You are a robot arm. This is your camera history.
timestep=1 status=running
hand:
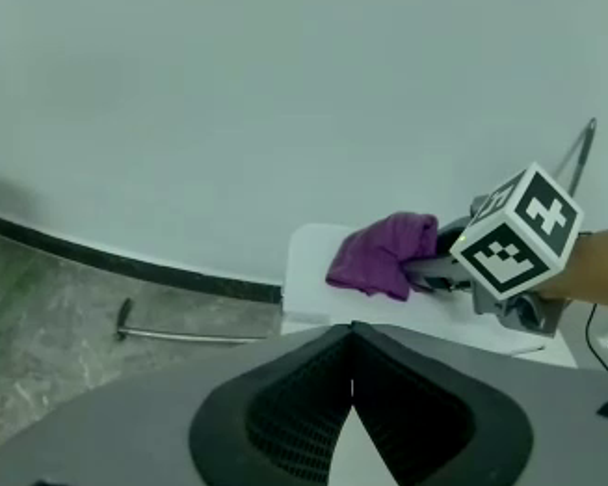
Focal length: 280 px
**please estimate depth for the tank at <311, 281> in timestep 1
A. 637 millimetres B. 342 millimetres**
B

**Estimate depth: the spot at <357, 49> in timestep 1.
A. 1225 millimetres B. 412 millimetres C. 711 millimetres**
B

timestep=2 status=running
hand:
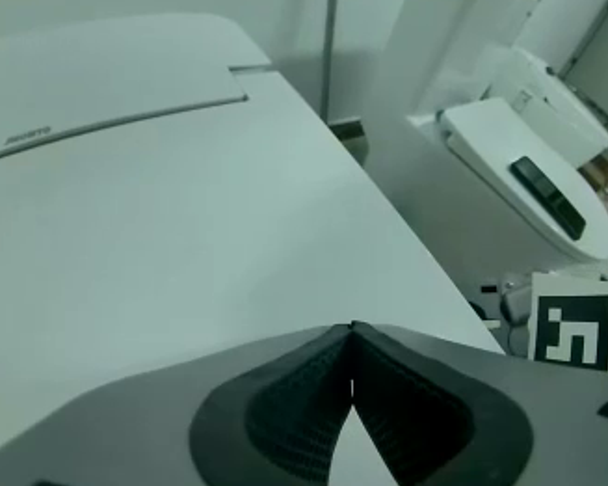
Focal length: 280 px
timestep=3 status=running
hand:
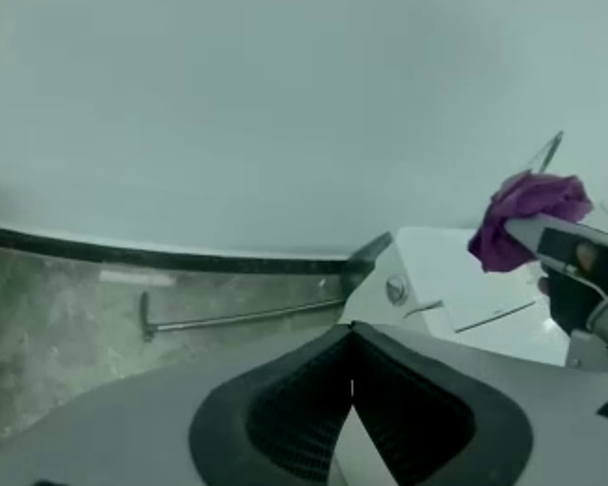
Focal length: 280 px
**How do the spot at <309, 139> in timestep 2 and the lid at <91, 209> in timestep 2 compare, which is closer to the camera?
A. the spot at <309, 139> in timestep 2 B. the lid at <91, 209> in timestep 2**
B

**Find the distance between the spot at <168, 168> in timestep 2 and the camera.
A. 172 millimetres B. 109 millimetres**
A

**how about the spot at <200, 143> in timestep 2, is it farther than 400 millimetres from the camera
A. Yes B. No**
B

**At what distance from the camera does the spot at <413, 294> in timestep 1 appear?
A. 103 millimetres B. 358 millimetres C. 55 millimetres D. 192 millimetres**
B

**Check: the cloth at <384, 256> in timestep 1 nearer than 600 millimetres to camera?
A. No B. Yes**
B

